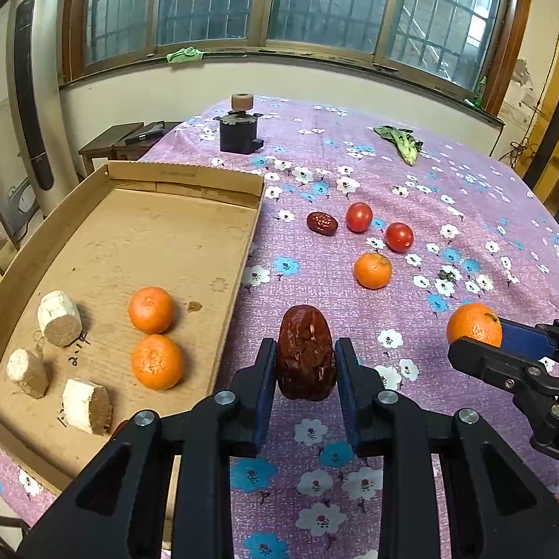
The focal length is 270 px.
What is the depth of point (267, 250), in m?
0.25
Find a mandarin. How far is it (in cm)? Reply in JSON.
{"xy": [372, 270], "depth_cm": 22.0}
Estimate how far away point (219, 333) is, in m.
0.18
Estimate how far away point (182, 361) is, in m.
0.15
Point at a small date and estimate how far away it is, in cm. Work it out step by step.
Pixel: (322, 222)
Edges: (306, 218), (337, 229)
Span in the image = √((337 - 306)² + (229 - 218)²) = 33 px
Physical span ≈ 3.3 cm
Distance from the camera = focal length × physical span / span in the image = 270 × 3.3 / 33 = 27.0 cm
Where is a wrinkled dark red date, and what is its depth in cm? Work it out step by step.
Pixel: (305, 352)
Edges: (276, 353), (334, 353)
Span in the image = 334 - 276 = 58 px
Physical span ≈ 2.4 cm
Distance from the camera = focal length × physical span / span in the image = 270 × 2.4 / 58 = 11.2 cm
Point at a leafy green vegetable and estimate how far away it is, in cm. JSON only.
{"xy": [400, 141], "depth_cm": 47.9}
